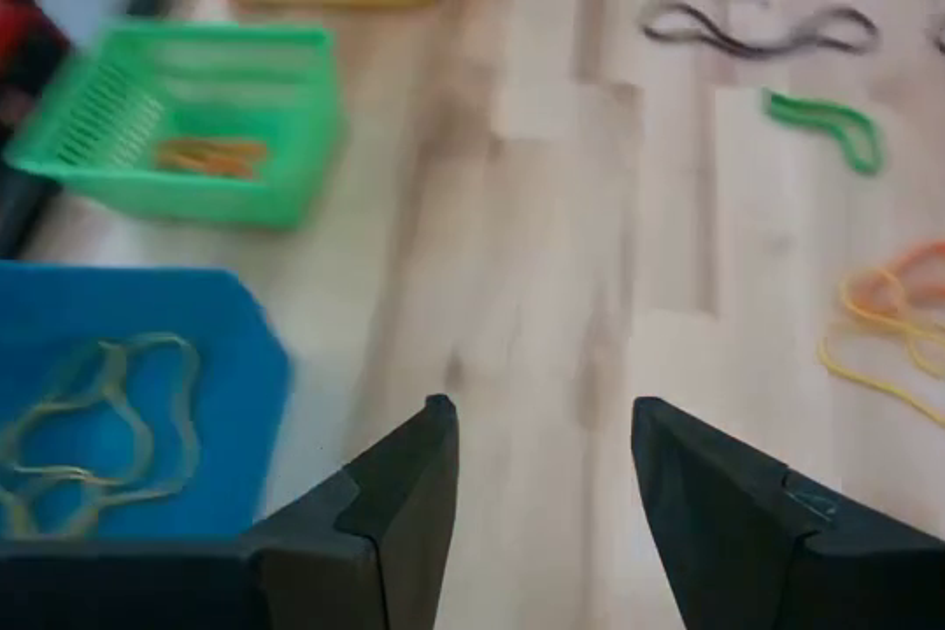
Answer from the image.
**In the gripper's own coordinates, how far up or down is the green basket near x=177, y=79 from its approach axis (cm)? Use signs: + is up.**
7.8

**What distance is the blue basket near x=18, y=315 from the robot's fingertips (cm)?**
32.1

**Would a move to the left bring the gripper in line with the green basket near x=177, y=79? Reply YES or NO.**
YES

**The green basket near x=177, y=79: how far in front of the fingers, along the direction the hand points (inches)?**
11.6

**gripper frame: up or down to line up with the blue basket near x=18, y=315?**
down

